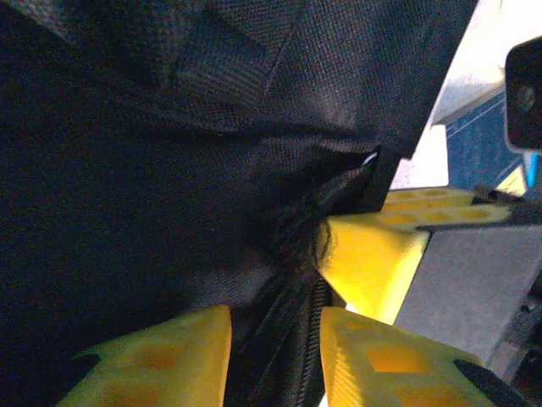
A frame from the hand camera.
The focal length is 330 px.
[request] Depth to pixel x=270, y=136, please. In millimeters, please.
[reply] Close to 92mm.
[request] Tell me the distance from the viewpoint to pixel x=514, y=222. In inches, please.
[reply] 3.6in from the camera.
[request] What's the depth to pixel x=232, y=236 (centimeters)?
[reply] 9.5cm, roughly.
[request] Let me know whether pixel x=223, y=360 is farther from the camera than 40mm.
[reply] yes
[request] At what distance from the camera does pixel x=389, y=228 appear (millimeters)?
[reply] Estimated at 95mm.
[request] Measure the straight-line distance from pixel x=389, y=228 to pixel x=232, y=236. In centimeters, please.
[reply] Straight line: 4.5cm.
